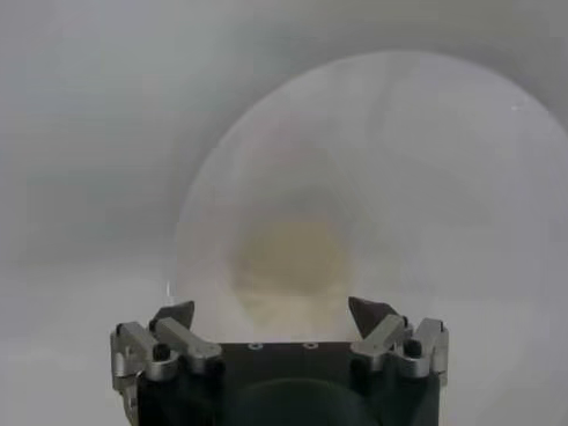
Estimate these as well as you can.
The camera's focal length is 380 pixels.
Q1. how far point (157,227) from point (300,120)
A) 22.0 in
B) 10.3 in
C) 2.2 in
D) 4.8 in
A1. D)

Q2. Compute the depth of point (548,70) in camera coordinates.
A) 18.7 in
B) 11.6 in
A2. B)

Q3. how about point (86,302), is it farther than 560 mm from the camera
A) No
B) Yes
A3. A)

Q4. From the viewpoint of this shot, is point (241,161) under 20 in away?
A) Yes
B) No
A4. A)

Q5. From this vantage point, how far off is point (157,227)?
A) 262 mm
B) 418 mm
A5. A)

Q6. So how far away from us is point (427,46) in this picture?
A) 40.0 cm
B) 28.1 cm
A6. B)

